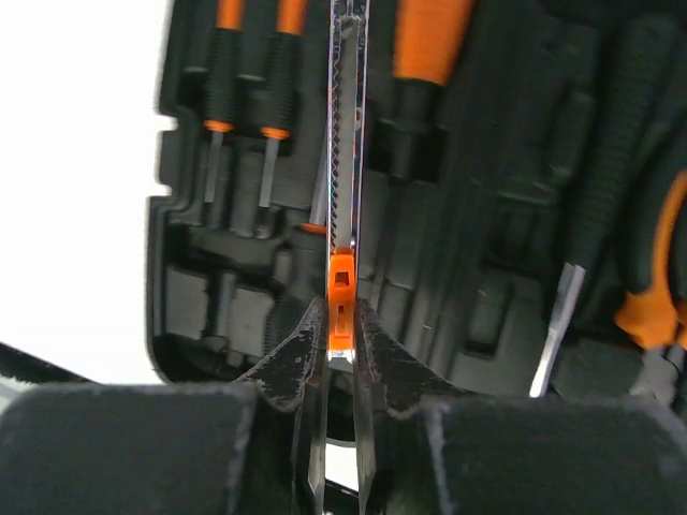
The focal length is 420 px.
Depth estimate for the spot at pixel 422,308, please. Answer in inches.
7.8 inches
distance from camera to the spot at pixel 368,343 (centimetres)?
9.9 centimetres
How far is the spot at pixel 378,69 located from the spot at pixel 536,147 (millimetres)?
78 millimetres
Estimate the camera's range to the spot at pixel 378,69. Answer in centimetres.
18.9 centimetres
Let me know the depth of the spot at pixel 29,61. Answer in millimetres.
246 millimetres
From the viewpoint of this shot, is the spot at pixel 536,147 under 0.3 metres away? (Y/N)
Y
